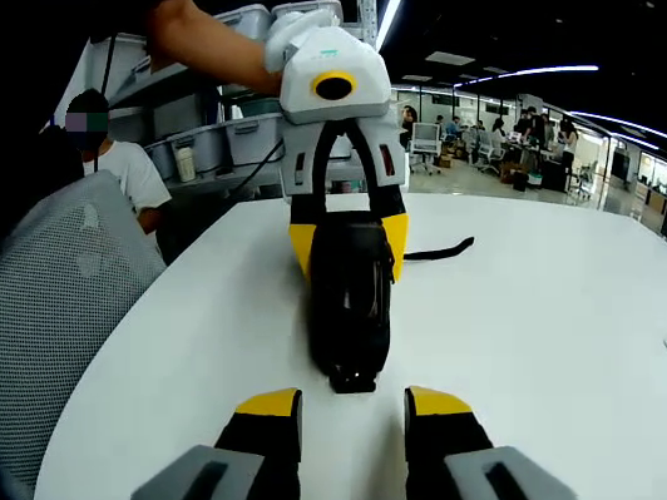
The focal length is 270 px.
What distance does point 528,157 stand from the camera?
3.411 metres

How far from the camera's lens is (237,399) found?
0.138 metres

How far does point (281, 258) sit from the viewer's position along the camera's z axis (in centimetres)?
29.5

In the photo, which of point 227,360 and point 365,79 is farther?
point 227,360

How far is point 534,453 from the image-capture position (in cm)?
7.9

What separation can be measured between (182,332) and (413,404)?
193 mm

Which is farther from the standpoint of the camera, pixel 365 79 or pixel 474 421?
pixel 365 79

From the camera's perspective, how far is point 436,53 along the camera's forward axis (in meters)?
3.757

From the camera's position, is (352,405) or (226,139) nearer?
(352,405)

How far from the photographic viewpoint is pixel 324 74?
0.440ft

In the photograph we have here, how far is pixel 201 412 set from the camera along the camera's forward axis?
12.7 centimetres

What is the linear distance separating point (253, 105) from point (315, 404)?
55.38 inches

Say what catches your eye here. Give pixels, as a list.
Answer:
- mesh chair [38, 306]

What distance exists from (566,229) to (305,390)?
0.481 meters

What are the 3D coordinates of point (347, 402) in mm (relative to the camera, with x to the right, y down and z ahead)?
(7, 88, 135)

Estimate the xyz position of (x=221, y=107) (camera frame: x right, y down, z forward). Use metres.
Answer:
(-1.244, -1.559, 2.407)

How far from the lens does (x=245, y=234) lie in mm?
366
